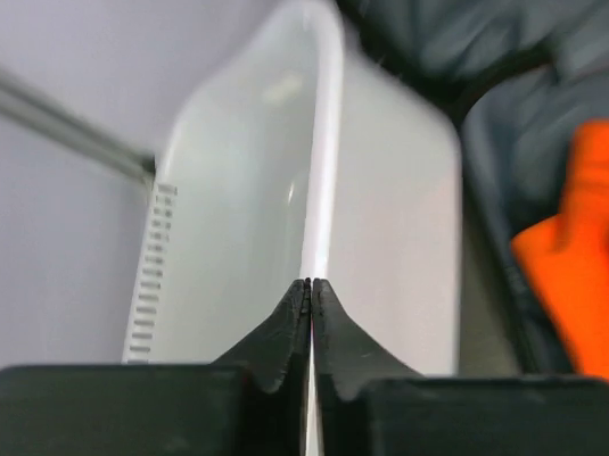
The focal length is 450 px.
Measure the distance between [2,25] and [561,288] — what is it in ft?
1.596

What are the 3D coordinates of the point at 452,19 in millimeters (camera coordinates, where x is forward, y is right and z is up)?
(349, 117, 164)

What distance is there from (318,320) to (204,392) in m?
0.073

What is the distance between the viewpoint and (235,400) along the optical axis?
0.036m

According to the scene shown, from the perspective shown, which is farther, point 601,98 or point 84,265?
point 84,265

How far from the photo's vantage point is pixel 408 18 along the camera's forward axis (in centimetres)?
33.6

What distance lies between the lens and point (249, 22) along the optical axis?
1.328 feet

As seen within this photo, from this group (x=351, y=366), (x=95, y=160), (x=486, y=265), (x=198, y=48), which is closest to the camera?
(x=351, y=366)

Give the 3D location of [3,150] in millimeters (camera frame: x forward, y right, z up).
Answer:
(417, -283, 73)

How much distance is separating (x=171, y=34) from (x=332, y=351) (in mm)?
400

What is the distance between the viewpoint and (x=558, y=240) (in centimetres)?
31.7

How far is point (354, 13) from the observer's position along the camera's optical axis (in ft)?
1.034

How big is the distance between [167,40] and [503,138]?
31.1 centimetres

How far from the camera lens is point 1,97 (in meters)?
0.414

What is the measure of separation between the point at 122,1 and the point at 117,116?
0.164 meters

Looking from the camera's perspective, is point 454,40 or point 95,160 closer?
point 454,40

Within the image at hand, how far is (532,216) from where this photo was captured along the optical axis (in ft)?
1.261

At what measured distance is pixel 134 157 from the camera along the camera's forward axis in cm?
57.3

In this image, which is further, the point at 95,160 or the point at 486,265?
the point at 95,160

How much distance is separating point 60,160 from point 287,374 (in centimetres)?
48.9

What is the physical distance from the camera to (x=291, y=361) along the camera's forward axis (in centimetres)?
8.1

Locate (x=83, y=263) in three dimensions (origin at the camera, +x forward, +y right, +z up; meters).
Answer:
(0.477, -0.238, -0.038)

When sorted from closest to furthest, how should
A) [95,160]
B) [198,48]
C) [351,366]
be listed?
1. [351,366]
2. [198,48]
3. [95,160]
